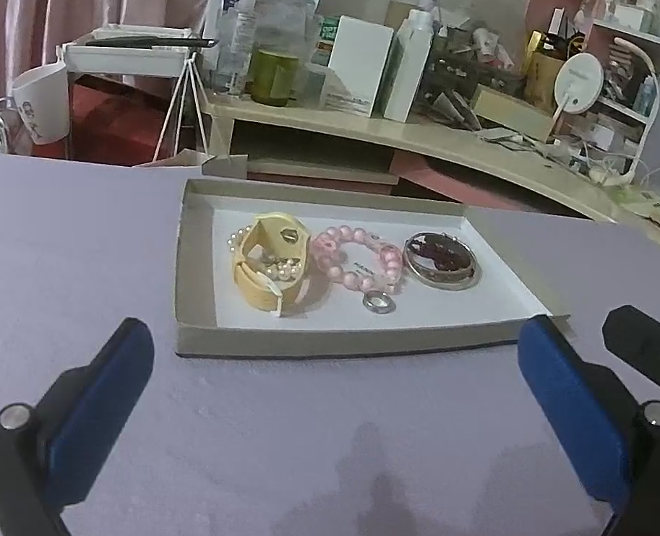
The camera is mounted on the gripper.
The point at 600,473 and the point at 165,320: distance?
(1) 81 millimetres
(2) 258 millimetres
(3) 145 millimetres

2

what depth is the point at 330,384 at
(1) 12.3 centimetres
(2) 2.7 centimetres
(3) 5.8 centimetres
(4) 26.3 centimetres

4

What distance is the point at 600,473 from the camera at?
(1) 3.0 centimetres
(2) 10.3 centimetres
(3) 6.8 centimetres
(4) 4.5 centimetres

3

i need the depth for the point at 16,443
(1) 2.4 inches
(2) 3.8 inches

1

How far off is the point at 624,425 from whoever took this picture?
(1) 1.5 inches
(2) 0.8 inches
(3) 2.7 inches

3

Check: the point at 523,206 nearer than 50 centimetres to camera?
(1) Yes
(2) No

2

